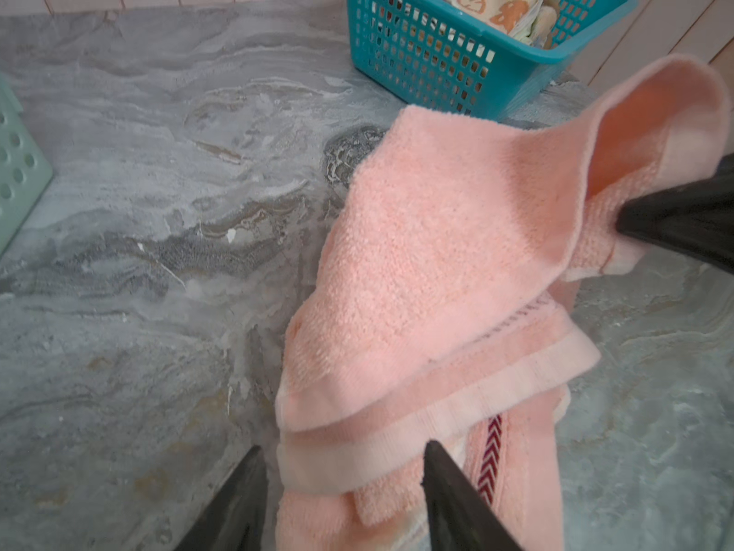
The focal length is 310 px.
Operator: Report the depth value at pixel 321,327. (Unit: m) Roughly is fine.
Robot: 0.12
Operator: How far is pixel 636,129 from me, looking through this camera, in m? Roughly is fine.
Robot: 0.14
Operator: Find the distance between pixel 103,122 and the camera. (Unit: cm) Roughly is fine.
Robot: 27
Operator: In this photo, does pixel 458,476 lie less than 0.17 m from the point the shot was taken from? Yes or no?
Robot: yes
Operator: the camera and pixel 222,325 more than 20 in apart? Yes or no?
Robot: no
